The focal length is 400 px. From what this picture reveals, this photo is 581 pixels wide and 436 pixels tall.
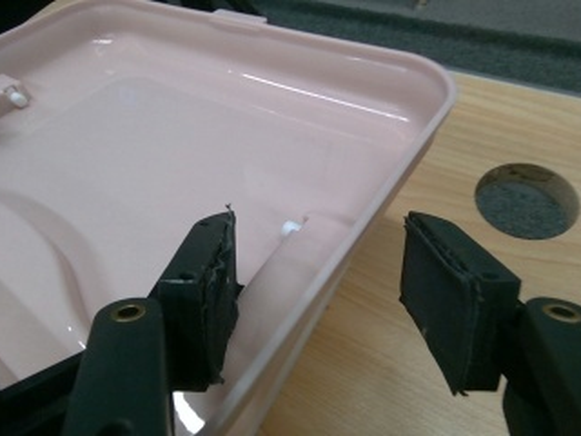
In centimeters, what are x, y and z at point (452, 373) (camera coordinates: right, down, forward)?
(3.2, 3.0, 7.7)

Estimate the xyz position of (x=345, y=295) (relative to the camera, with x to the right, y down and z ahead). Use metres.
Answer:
(0.028, 0.039, 0.197)

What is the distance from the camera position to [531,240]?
0.637 feet

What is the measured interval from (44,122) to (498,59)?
1.205 m

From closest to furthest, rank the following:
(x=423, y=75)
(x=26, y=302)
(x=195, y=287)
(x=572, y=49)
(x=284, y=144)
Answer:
(x=195, y=287) → (x=26, y=302) → (x=423, y=75) → (x=284, y=144) → (x=572, y=49)

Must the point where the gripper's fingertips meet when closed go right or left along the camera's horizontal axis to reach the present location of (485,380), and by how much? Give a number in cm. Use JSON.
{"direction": "right", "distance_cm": 2.8}

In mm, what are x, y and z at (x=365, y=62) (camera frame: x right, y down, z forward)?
(32, -66, 168)

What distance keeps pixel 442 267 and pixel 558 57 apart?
126.3cm

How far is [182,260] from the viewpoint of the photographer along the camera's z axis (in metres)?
0.076

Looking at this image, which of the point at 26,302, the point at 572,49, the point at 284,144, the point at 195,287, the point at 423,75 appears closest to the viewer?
the point at 195,287

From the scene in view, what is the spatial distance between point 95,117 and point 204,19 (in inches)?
2.87

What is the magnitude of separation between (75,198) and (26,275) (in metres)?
0.041

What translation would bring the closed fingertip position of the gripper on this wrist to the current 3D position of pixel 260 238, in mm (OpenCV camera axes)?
(-20, 2, 39)

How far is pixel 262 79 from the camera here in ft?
0.651

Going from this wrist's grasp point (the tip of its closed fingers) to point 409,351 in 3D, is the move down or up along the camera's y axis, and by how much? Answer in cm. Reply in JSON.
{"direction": "down", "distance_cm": 5.3}

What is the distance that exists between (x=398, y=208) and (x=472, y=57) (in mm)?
1105

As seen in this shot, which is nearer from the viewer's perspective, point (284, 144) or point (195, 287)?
point (195, 287)

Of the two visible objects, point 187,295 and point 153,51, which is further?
point 153,51

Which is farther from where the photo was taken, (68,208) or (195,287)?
(68,208)

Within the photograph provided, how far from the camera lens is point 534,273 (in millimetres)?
185

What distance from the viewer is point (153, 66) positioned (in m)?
0.215

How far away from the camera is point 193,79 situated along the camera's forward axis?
0.207 metres

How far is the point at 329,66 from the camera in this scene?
17.8cm

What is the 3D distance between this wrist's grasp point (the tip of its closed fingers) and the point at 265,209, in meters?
0.053

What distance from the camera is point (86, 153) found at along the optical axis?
0.182m

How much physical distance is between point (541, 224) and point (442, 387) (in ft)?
0.325

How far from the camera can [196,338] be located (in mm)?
70
